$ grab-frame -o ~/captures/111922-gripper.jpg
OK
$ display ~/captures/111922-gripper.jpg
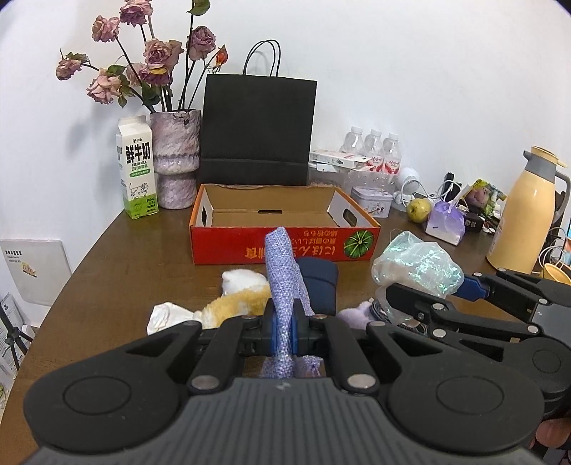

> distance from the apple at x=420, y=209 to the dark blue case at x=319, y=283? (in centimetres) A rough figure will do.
45
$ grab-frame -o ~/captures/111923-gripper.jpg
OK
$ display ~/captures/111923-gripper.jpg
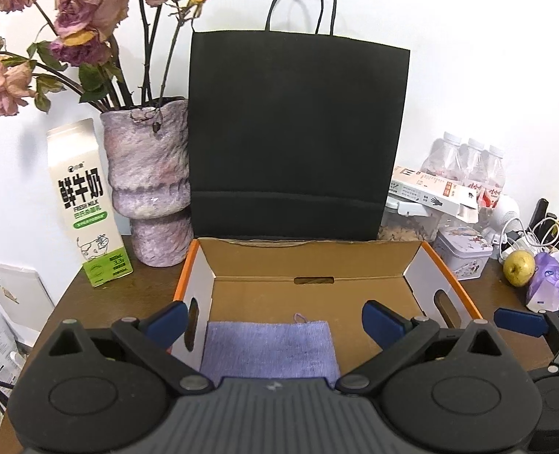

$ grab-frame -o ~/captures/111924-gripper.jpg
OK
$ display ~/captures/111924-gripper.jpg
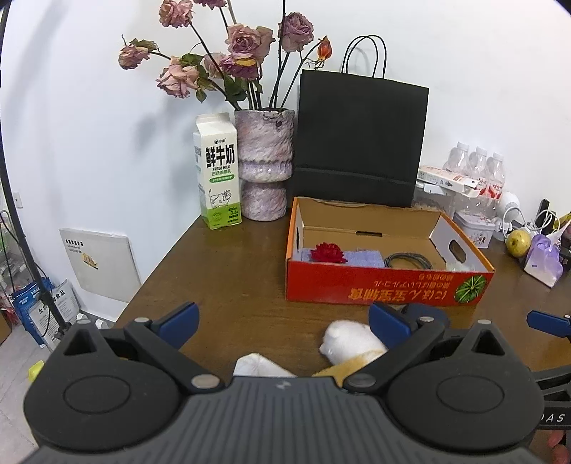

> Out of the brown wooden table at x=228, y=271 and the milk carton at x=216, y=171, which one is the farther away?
milk carton
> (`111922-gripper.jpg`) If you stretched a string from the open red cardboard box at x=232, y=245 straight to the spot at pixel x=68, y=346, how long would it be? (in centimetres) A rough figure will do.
29
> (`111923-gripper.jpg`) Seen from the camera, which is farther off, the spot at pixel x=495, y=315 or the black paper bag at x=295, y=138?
black paper bag at x=295, y=138
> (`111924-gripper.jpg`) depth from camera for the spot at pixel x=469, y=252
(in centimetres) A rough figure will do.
39
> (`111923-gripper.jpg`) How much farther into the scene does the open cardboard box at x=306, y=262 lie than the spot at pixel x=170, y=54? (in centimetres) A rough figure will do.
15
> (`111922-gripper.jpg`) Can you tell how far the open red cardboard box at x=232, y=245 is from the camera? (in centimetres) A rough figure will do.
42
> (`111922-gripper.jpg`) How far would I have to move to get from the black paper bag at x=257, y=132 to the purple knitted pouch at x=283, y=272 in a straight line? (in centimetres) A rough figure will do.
50
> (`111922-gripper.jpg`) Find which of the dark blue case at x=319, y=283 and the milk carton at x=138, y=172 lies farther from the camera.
milk carton
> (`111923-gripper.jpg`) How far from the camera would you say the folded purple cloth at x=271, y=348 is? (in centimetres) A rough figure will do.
28
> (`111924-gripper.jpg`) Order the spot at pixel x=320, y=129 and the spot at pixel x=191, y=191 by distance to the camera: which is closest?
spot at pixel x=320, y=129
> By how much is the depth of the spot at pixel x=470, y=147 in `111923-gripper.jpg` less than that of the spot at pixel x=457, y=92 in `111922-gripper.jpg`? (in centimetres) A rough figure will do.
27
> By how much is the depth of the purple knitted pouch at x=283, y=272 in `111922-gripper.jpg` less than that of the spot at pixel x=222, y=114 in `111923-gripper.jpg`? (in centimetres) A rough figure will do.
14
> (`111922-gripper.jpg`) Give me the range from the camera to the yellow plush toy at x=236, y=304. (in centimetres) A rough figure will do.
26
